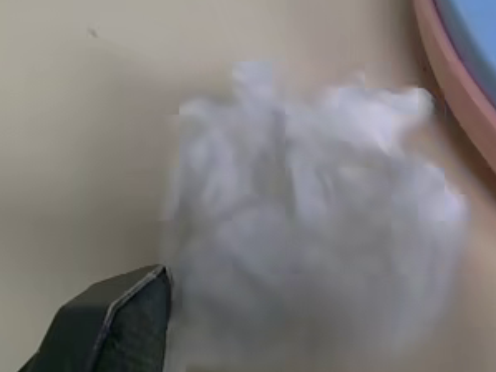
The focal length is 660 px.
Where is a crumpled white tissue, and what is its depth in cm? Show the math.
Position in the image: (309, 239)
Opposite edges: (165, 226), (465, 217)
Size in the image = √((465 - 165)² + (226 - 217)²) = 300 px
Physical size ≈ 5.0 cm
Distance from the camera = focal length · physical size / size in the image = 660 · 5.0 / 300 = 11.0 cm
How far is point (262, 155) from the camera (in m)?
0.10
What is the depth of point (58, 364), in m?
0.07
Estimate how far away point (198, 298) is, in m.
0.10
